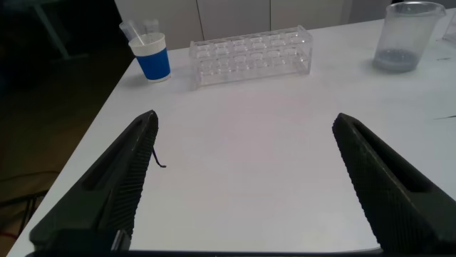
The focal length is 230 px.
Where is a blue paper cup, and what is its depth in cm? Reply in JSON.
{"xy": [151, 53], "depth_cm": 48.1}
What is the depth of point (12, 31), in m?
2.60
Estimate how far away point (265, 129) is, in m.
0.36
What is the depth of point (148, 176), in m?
0.32
